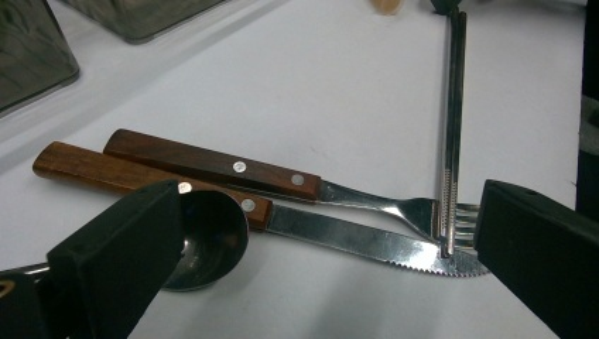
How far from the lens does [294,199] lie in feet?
0.467

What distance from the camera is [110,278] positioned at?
0.197ft

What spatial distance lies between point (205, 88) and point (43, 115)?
0.081 meters

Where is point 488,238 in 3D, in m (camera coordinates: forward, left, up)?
(0.081, -0.050, -0.018)

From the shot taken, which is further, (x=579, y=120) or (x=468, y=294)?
(x=579, y=120)

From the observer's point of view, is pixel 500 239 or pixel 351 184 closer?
pixel 500 239

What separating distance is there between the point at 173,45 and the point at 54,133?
8.8cm

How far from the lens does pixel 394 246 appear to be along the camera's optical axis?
132mm

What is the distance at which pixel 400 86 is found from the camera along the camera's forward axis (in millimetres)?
206

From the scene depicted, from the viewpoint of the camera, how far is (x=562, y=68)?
25.1cm

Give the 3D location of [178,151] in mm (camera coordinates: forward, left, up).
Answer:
(138, 54, 8)

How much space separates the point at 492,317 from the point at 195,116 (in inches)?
6.56

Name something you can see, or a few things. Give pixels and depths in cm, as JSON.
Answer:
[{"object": "serrated wood-handled knife", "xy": [368, 243], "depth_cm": 13.1}, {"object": "wood-handled fork", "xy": [283, 180], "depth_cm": 13.8}, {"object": "dark spoon bowl", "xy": [208, 240], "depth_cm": 11.5}]

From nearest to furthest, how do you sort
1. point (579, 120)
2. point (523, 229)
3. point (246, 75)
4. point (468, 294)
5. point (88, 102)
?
1. point (523, 229)
2. point (468, 294)
3. point (88, 102)
4. point (246, 75)
5. point (579, 120)

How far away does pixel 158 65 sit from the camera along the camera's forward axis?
18.4 cm

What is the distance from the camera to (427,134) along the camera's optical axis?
0.596 feet

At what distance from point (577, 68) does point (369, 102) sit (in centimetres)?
20.3

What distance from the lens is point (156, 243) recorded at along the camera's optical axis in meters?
0.074
